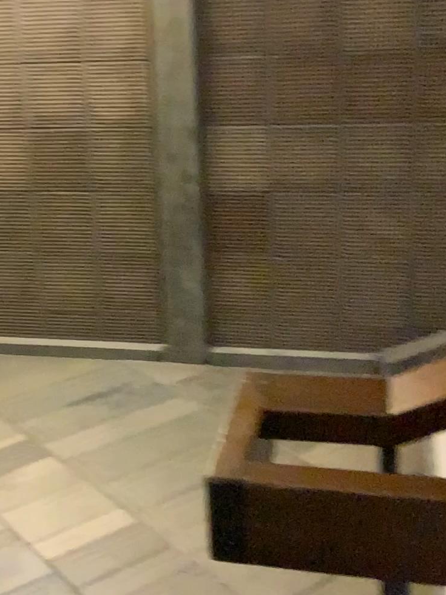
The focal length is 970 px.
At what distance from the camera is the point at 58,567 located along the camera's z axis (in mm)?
2595

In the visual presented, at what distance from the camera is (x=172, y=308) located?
385cm

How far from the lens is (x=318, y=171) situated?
356 cm

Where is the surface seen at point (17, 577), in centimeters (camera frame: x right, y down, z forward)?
(-54, 73, 256)

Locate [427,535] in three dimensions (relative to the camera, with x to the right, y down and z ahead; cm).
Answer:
(23, 27, 114)

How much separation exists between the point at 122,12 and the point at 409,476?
8.89 ft

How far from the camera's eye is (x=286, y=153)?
3556 mm

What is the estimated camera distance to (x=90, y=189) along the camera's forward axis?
3.75 meters

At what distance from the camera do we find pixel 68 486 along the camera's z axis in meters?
3.00

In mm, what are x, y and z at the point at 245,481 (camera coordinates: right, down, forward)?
(26, 217, 1174)

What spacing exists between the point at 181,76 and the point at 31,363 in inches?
51.6

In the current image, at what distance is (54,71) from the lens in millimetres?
3609

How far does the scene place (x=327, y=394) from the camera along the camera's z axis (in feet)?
4.47

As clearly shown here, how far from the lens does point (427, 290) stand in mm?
3619
